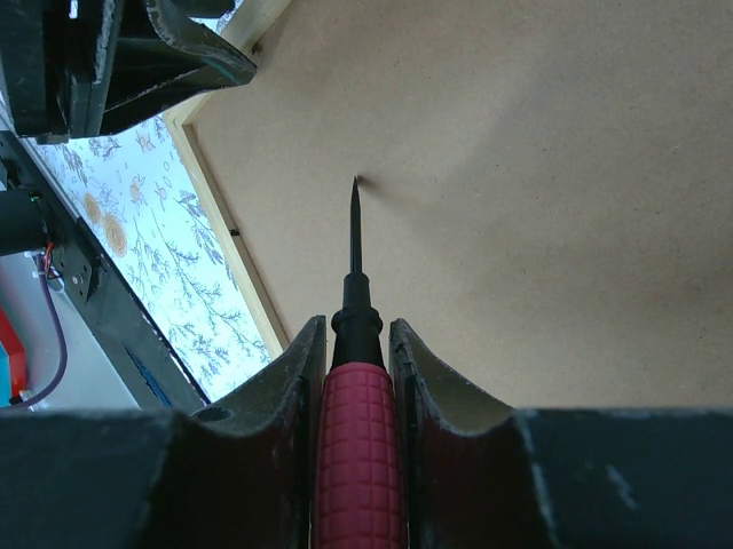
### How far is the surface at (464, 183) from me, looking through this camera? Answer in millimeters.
approximately 178 millimeters

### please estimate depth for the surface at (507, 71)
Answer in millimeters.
approximately 157 millimeters

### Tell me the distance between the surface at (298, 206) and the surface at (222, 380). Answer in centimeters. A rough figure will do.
approximately 18 centimeters

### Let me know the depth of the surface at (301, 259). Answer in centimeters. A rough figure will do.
approximately 25 centimeters

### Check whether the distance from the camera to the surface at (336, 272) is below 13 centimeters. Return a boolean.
false

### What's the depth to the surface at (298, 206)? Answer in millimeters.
approximately 238 millimeters

